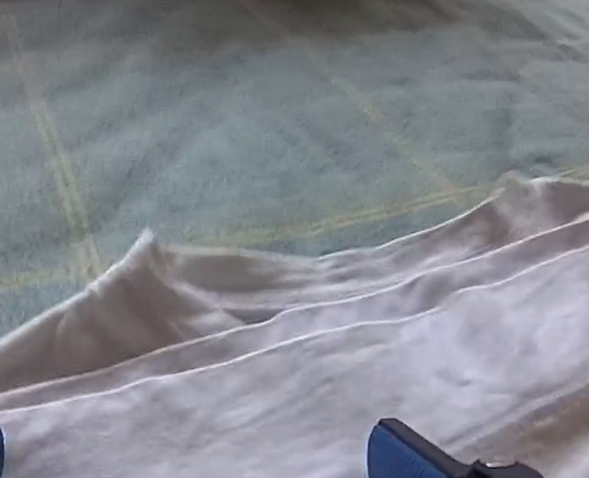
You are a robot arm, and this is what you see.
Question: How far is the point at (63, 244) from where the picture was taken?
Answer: I'd estimate 8.6 inches.

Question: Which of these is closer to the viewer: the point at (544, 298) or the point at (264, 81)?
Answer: Closer: the point at (544, 298)

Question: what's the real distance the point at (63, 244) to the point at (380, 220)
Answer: My estimate is 4.9 inches.

